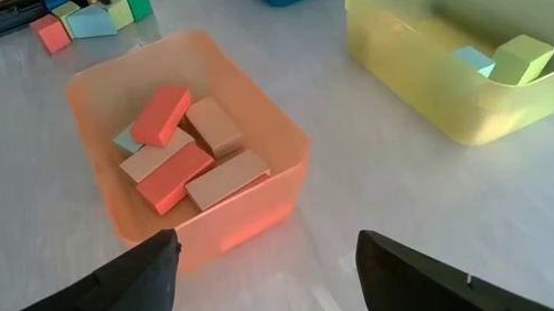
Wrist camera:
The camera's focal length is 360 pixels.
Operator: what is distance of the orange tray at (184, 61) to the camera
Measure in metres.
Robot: around 0.323m
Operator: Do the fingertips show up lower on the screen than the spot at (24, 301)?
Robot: no
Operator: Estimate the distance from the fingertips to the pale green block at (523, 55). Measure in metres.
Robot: around 0.316m
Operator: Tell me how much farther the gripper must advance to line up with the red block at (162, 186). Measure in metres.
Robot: around 0.163m
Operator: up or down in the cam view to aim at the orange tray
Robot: up
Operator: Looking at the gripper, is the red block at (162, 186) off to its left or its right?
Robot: left
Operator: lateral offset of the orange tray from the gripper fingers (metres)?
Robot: left by 0.055m
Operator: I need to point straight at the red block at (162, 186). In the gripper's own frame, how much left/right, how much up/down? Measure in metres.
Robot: left by 0.065m and down by 0.041m
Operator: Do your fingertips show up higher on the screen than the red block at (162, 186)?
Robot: no
